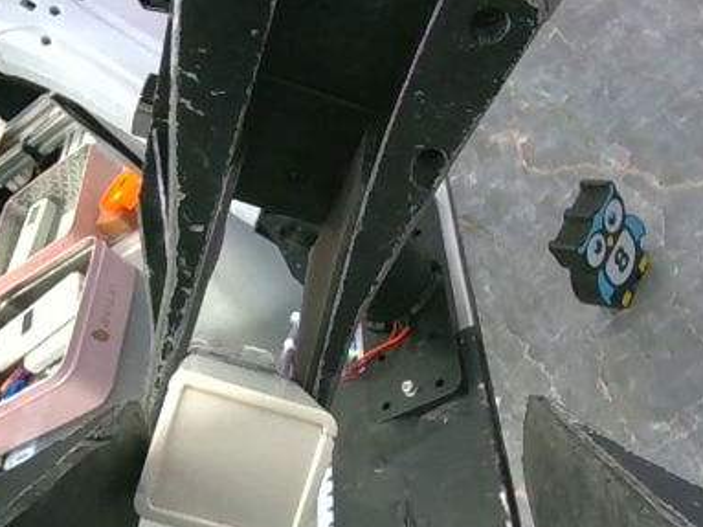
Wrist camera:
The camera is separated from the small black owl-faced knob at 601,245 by 43.3cm.
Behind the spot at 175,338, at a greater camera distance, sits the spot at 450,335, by 34.3cm.
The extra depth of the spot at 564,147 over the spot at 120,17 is 10.7cm.
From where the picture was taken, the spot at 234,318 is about 68.3cm away.
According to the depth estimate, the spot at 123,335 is 77.2cm from the camera.
